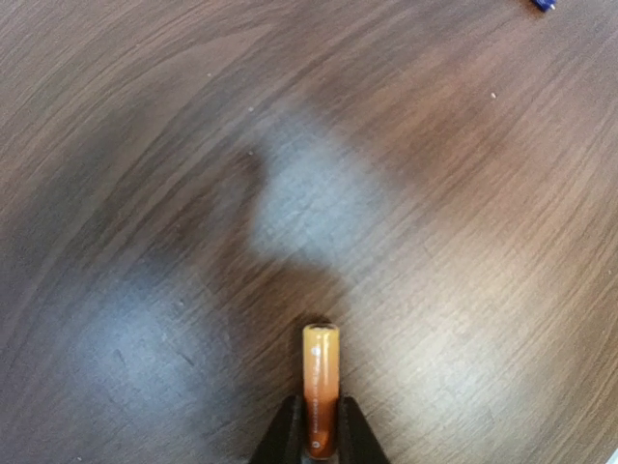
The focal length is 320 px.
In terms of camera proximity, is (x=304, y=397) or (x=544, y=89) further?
(x=544, y=89)

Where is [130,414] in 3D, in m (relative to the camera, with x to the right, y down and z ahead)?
(-0.066, 0.061, 0.092)

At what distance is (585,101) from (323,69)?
13.1cm

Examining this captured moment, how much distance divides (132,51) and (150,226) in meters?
0.073

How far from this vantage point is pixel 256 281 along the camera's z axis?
0.321 feet

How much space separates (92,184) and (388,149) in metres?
0.105

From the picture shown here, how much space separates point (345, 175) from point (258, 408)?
0.080 meters

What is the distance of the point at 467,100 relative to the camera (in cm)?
10.7

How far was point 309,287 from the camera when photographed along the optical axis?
9.9cm

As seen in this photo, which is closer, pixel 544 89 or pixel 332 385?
pixel 332 385

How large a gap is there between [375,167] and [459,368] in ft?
0.244

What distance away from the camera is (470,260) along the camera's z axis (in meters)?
0.103

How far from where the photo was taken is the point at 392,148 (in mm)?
103

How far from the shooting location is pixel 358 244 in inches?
3.96

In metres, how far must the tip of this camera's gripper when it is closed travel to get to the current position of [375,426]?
0.021

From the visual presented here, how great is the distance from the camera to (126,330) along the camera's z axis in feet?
0.308

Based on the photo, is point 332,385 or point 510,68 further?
point 510,68

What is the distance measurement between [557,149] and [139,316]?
17.3 centimetres

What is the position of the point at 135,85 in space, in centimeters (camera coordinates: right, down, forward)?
(-6.8, -5.8, 10.0)

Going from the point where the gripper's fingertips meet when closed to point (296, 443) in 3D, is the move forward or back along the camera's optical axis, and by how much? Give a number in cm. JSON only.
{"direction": "back", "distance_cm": 1.9}

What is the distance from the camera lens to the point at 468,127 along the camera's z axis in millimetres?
106

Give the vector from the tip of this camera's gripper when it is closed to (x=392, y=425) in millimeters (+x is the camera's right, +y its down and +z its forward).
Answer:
(25, 10, 4)

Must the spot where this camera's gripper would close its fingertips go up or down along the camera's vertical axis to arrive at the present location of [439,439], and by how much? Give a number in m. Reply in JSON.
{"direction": "down", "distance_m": 0.019}

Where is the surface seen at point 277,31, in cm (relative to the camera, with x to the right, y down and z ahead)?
(-1.5, -7.9, 10.4)

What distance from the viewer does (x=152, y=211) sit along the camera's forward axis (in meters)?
0.097
